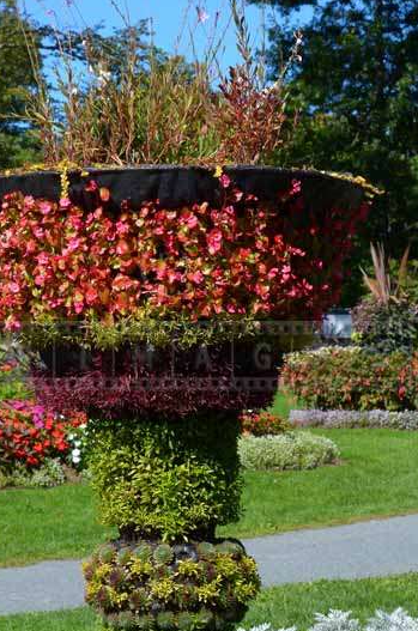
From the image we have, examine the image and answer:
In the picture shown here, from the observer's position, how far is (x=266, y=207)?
3484 millimetres

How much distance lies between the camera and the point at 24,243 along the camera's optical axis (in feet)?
11.6

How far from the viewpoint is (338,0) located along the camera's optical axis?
36692mm

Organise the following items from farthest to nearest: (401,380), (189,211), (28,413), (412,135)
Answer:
(412,135)
(401,380)
(28,413)
(189,211)

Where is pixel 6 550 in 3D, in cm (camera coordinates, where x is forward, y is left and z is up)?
(886, 154, -179)

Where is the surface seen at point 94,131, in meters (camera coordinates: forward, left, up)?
(3.72, 0.36, 0.58)

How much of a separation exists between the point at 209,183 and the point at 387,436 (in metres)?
12.3

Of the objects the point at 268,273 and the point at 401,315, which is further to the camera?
the point at 401,315

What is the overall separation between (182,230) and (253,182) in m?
0.25

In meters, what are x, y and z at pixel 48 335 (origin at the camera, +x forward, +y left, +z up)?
(3.57, 0.49, -0.06)

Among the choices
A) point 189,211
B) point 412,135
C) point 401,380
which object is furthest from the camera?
point 412,135

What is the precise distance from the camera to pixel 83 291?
3.45m

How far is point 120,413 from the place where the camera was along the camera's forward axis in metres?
3.59

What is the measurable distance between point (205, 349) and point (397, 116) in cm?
3262

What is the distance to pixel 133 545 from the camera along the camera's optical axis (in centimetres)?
364

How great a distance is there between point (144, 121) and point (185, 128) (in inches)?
5.5

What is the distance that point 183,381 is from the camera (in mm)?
3505

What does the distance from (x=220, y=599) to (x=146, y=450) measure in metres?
0.50

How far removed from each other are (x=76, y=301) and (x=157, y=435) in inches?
19.2

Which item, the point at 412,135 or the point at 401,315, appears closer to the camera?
the point at 401,315

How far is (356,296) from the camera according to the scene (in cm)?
3753

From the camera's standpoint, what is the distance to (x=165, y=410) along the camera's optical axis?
3.51 meters

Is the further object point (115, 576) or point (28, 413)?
point (28, 413)
